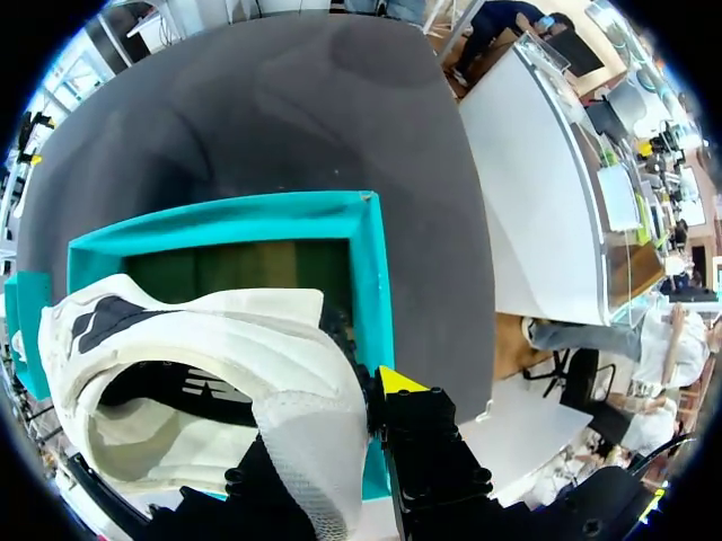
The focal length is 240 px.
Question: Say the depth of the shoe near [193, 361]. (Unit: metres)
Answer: approx. 0.064 m

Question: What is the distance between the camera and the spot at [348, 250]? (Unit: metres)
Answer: approx. 0.305 m

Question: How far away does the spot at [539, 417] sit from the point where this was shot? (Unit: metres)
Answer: approx. 0.859 m

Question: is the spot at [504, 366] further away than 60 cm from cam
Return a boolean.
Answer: true

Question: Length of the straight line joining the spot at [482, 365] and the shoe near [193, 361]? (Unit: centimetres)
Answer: approx. 40.7 cm

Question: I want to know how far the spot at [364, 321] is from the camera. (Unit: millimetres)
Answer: approx. 234 mm

